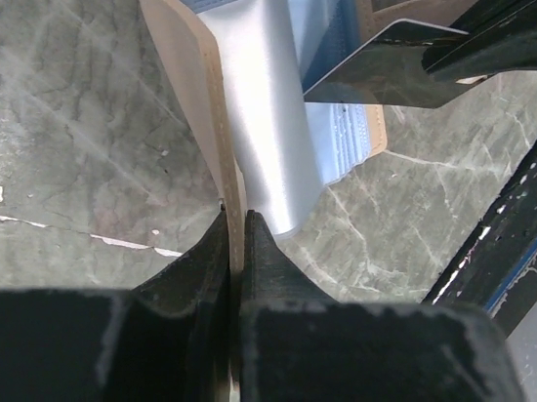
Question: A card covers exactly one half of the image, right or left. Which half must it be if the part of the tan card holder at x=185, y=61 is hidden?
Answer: Left

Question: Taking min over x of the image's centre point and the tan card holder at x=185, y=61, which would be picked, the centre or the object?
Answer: The object

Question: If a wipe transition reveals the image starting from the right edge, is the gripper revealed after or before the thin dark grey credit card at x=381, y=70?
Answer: After

